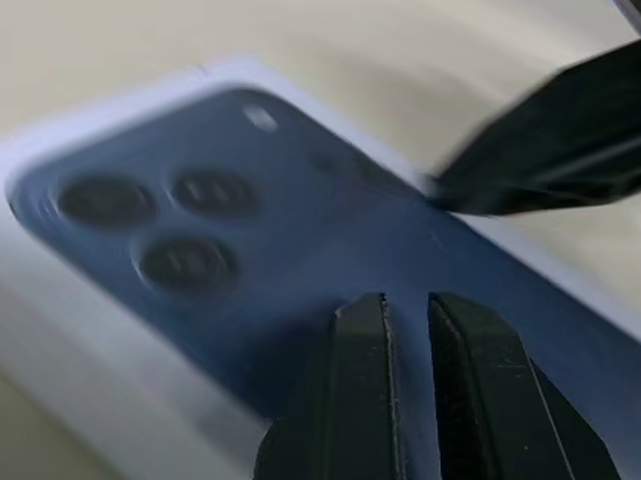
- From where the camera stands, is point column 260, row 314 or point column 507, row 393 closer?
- Point column 507, row 393, I think.
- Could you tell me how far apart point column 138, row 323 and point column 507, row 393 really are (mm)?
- They're about 62 mm apart.
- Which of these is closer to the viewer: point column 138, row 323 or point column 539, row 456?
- Point column 539, row 456 is closer to the camera.
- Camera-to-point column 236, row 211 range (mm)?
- Somewhere near 125 mm.
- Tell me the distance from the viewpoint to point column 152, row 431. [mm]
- Maybe 90 mm.
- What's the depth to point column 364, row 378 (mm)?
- Roughly 68 mm.
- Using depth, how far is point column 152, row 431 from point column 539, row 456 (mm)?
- They're about 56 mm apart.
